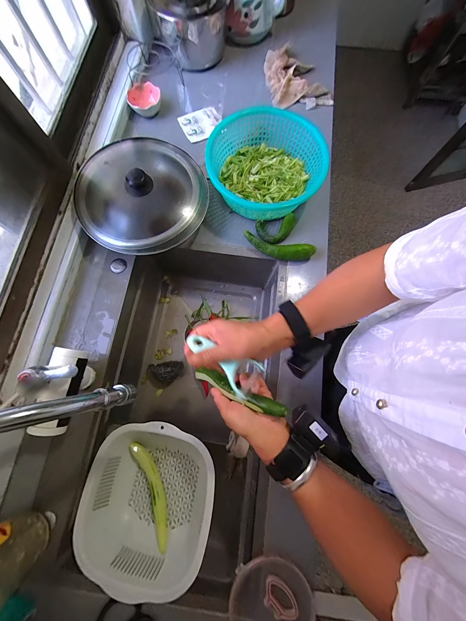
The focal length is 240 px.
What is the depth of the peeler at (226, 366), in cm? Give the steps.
Edges: (189, 335), (246, 399)
True size ≈ 13.1 cm
Size in pixels = √((246 - 189)² + (399 - 335)²) = 86 px
Distance = focal length · true size / size in pixels = 240 · 13.1 / 86 = 36.6 cm
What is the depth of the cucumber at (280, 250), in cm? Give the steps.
Edges: (244, 235), (316, 251)
True size ≈ 17.9 cm
Size in pixels = √((316 - 244)² + (251 - 235)²) = 74 px
Distance = focal length · true size / size in pixels = 240 · 17.9 / 74 = 58.1 cm
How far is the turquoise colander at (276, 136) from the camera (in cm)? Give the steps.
Edges: (205, 163), (330, 163)
True size ≈ 30.6 cm
Size in pixels = 330 - 205 = 125 px
Distance = focal length · true size / size in pixels = 240 · 30.6 / 125 = 58.8 cm
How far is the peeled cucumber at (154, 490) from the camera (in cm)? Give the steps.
Edges: (133, 442), (165, 551)
True size ≈ 25.4 cm
Size in pixels = √((165 - 133)² + (551 - 442)²) = 114 px
Distance = focal length · true size / size in pixels = 240 · 25.4 / 114 = 53.5 cm
